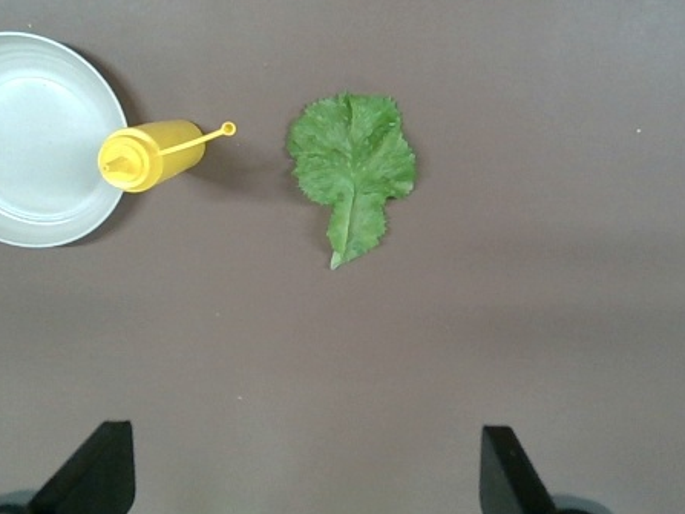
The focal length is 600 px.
- A vertical partition drawn in the image halfway between the leaf and the yellow squeeze bottle at (141,155) splits the picture in two. Which part holds the leaf: left or right?
- Right
- To separate the leaf from the yellow squeeze bottle at (141,155) by inserting the gripper between them, on which side of the leaf does it enter in the image, right or left?
- Left
